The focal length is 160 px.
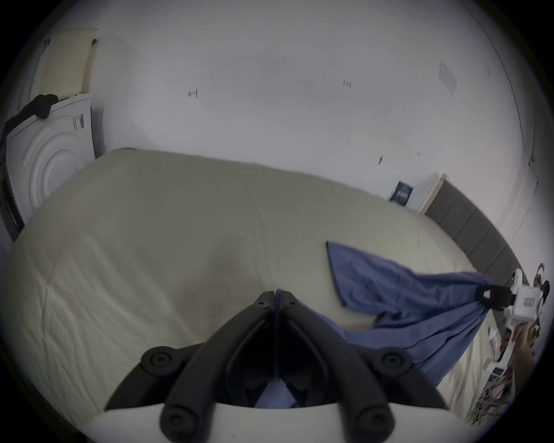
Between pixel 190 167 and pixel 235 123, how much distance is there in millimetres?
292

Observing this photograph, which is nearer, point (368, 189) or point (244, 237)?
point (244, 237)

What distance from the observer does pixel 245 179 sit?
51.5 centimetres

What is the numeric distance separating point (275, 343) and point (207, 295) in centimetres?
16.3

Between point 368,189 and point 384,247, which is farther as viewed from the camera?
point 368,189

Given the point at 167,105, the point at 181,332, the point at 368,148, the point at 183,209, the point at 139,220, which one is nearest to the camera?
the point at 181,332

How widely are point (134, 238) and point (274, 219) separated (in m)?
0.305

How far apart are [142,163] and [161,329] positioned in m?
0.585

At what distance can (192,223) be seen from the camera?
30.5cm

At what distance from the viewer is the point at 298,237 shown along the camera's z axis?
35.7 cm

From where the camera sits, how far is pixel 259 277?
0.837 feet

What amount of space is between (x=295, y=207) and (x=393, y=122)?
74.2 cm

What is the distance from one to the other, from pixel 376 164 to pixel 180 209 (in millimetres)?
923

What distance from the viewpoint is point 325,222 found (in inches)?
17.16

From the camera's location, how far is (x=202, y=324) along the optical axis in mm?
173

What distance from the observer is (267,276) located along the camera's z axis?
0.855 ft

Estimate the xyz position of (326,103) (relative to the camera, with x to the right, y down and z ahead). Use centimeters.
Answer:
(21.5, -51.8, 57.2)

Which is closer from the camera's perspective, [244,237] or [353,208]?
[244,237]

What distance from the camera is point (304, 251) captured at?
1.077 feet

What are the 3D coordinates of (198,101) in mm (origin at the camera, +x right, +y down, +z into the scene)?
(-341, -523, 532)

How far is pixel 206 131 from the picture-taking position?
620 millimetres

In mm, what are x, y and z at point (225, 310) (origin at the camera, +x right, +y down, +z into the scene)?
(-72, 122, 198)

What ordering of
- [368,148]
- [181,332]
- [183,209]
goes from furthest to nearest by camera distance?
[368,148] > [183,209] > [181,332]
